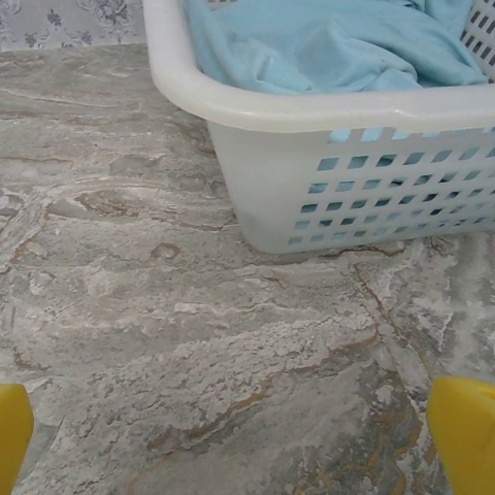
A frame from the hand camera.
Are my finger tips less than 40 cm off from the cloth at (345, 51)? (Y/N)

Y

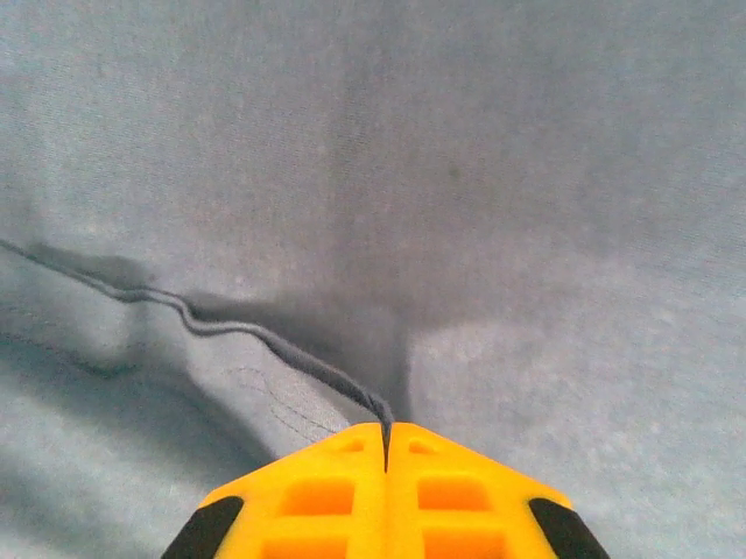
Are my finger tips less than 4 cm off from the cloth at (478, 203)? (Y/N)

N

